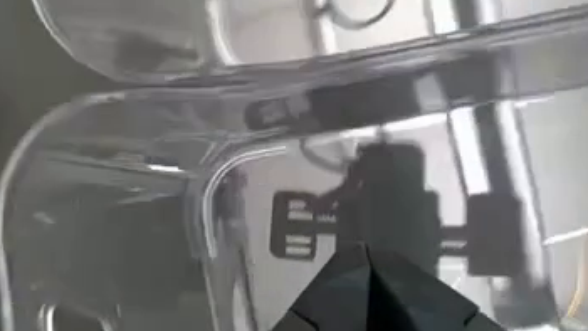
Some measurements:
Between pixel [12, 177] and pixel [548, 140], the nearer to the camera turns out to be pixel [548, 140].
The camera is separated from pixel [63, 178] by 24.2 centimeters.
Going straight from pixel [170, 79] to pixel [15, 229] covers 9.8 centimeters.
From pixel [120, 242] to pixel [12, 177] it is 5.8 centimeters.
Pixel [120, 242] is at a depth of 23.8 centimeters.
